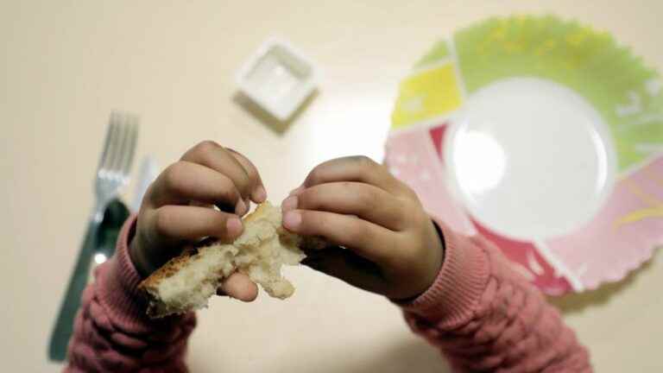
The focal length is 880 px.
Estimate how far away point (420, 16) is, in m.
0.70
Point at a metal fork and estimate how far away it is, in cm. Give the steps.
Location: (104, 196)
Opposite edges: (55, 360), (128, 115)
Size in the image = √((128 - 55)² + (360 - 115)²) = 256 px
Real size ≈ 18.8 cm
Depth = focal length × real size / size in the image = 880 × 18.8 / 256 = 64.6 cm
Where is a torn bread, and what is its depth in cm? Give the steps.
Location: (224, 261)
Opposite edges: (148, 297), (317, 240)
Size in the image = √((317 - 148)² + (297 - 240)²) = 178 px
Real size ≈ 9.2 cm
Depth = focal length × real size / size in the image = 880 × 9.2 / 178 = 45.5 cm
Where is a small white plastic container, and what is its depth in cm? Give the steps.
Location: (278, 79)
Opposite edges: (249, 58), (306, 98)
Size in the image = √((306 - 249)² + (98 - 58)²) = 70 px
Real size ≈ 5.3 cm
Depth = focal length × real size / size in the image = 880 × 5.3 / 70 = 66.6 cm
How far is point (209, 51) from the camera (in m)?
0.69
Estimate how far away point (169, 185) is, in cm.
45.1
